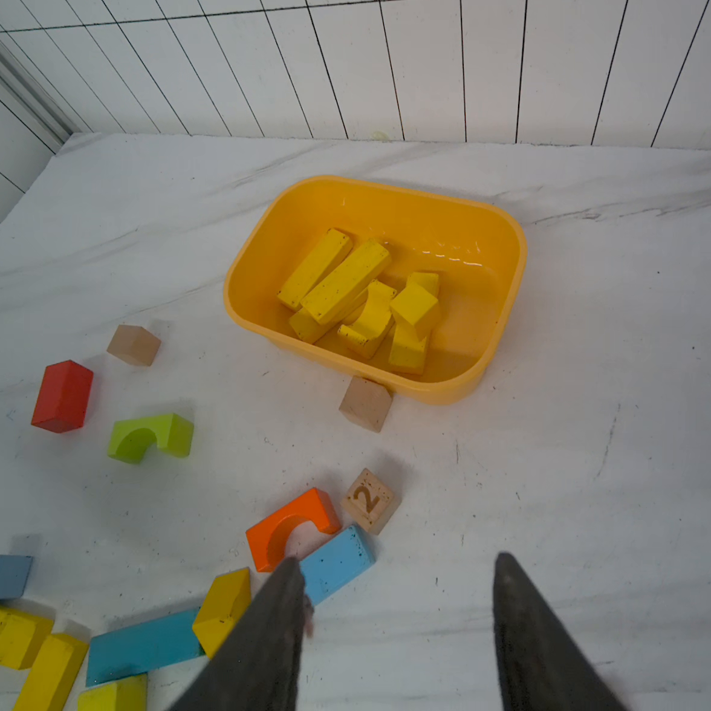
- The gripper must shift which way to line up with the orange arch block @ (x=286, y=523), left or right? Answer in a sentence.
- The side of the gripper that the orange arch block @ (x=286, y=523) is on is the left.
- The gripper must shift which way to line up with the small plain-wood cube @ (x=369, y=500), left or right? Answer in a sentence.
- The side of the gripper that the small plain-wood cube @ (x=369, y=500) is on is the left.
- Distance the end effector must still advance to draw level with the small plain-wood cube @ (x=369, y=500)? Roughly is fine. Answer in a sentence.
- The fingertips would draw level with the small plain-wood cube @ (x=369, y=500) after a forward move of 15 cm.
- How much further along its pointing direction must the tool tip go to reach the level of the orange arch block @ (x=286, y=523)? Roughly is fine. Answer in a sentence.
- The forward offset of the orange arch block @ (x=286, y=523) from the gripper's fingertips along the tool axis is 16 cm.
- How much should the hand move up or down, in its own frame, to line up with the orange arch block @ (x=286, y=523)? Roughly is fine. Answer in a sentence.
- The TCP, moving up or down in the end effector's frame to center on the orange arch block @ (x=286, y=523), needs to go 16 cm down.
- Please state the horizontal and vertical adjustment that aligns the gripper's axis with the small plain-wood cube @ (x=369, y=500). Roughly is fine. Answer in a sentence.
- The alignment correction needed for the small plain-wood cube @ (x=369, y=500) in the end effector's frame is 2 cm left and 13 cm down.
